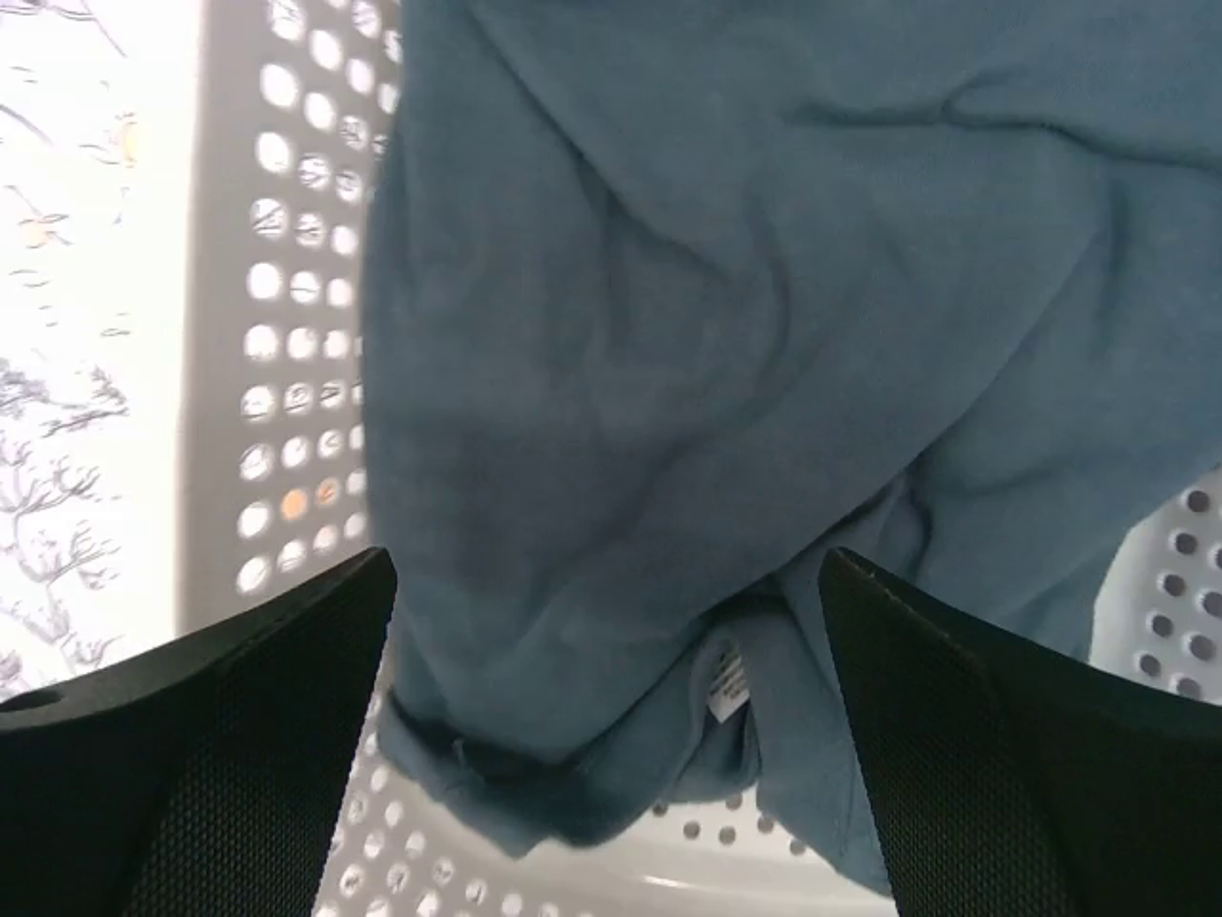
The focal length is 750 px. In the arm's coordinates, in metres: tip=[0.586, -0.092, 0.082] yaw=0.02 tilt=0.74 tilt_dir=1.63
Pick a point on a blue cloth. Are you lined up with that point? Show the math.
Blue cloth: pixel (749, 287)
Going straight down, the gripper lands at: (611, 532)
Gap right in the picture ≈ 0.031 m
Gap up in the picture ≈ 0.056 m
Picture right, in the arm's axes = (cos(yaw), sin(yaw)) = (cos(0.02), sin(0.02)) = (1.000, 0.020)
Picture up, in the arm's axes = (-sin(yaw), cos(yaw)) = (-0.020, 1.000)
Move = gap right · picture right + gap up · picture up = 0.031 · (1.000, 0.020) + 0.056 · (-0.020, 1.000) = (0.030, 0.057) m
Goal = tip + move = (0.586, -0.092) + (0.030, 0.057) = (0.616, -0.035) m
Length of the move = √(0.030² + 0.057²) = 0.064 m
Lined up (within 0.02 m)? 0.064 ≥ 0.02, so no
